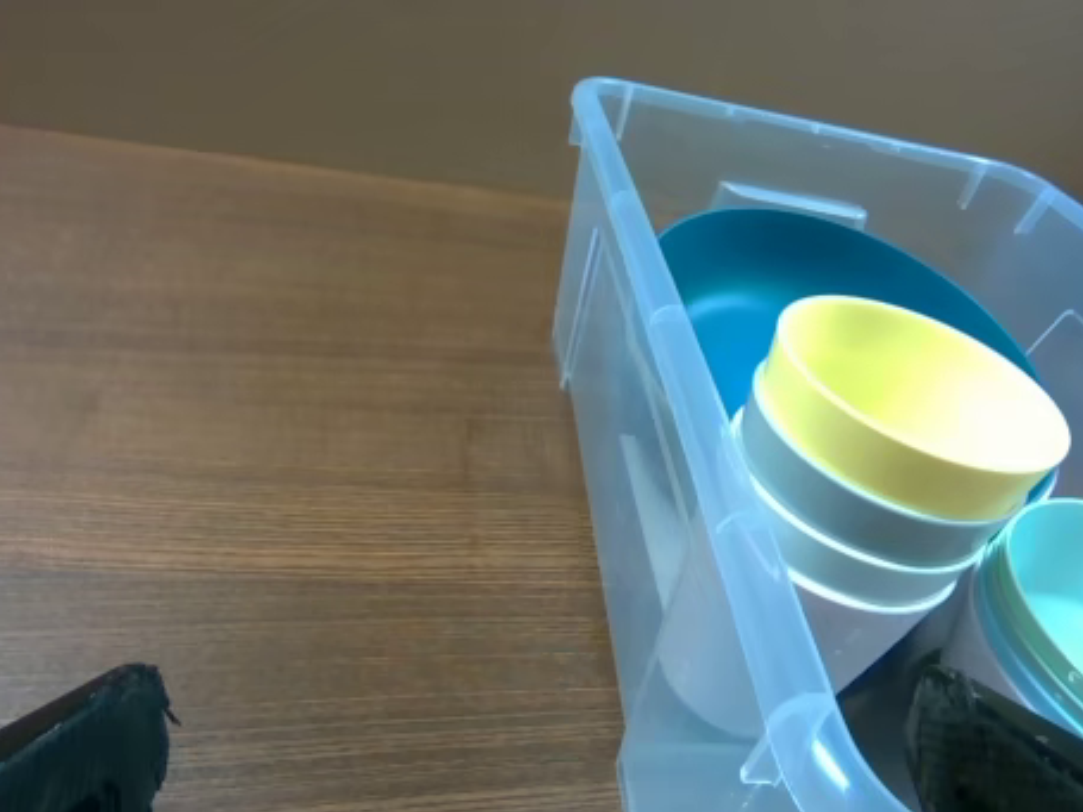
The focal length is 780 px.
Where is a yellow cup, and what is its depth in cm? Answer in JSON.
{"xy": [908, 408], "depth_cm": 22.4}
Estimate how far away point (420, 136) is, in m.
0.563
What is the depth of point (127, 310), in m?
0.390
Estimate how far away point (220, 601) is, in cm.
27.2
